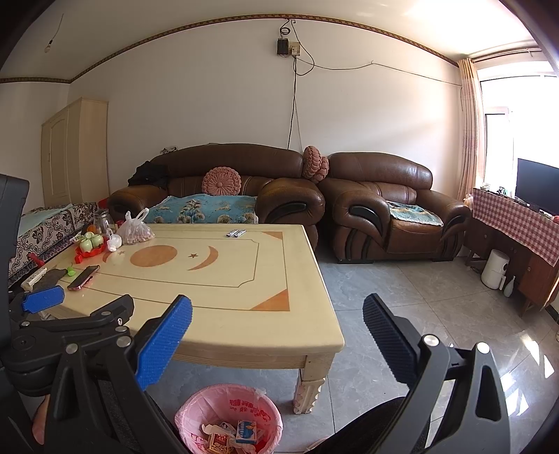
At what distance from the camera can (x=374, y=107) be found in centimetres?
193.7

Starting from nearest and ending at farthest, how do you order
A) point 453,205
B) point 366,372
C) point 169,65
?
point 366,372 < point 453,205 < point 169,65

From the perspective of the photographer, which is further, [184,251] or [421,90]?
[421,90]

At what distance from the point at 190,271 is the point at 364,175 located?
1887mm

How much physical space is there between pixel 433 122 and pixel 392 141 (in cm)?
76.1

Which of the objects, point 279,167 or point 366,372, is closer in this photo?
point 366,372

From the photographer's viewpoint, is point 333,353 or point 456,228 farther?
point 456,228

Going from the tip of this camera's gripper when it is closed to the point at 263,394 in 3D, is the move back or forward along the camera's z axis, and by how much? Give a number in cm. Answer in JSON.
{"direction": "forward", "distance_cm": 31.8}

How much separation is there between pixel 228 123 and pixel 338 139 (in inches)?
47.24

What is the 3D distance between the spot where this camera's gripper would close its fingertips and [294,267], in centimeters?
59.7

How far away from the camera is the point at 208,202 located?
1.639 meters

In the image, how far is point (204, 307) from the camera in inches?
20.05

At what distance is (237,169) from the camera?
1964mm

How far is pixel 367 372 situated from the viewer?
738mm

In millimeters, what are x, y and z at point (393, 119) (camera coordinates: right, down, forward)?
(1355, -1362, 1963)

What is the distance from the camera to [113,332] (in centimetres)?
8.0

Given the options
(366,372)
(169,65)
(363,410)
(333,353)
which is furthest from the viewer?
(169,65)

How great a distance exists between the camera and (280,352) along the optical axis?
0.407 metres

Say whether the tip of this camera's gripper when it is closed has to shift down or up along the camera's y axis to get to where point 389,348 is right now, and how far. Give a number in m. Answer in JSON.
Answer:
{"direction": "down", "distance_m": 0.030}

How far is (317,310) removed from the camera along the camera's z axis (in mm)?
516

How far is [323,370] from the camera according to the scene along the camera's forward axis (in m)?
0.460

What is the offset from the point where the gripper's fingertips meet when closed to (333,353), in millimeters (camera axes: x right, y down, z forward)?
(131, 237, 303)

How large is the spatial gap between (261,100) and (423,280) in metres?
2.319

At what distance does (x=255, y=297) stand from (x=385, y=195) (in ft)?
6.114

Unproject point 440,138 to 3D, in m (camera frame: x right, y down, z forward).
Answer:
(2.118, -1.261, 1.966)

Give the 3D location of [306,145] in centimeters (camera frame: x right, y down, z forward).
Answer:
(31.7, -96.6, 214.2)

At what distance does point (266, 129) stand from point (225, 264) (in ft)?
6.046
